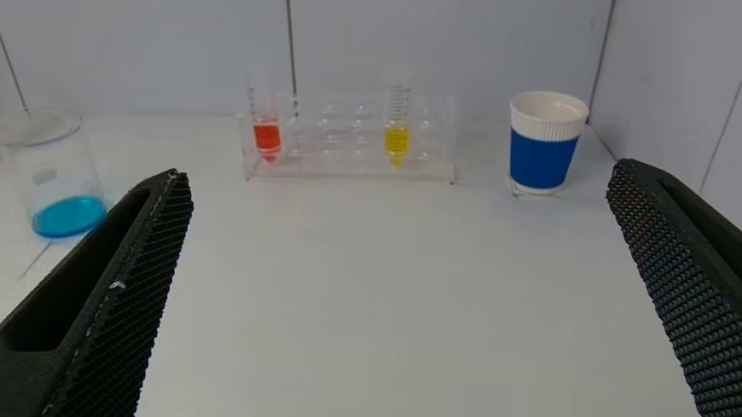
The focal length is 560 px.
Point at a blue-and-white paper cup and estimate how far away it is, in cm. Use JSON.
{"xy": [547, 111], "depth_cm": 58.7}
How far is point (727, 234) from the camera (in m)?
0.095
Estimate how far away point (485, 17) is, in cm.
68.7
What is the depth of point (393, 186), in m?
0.610
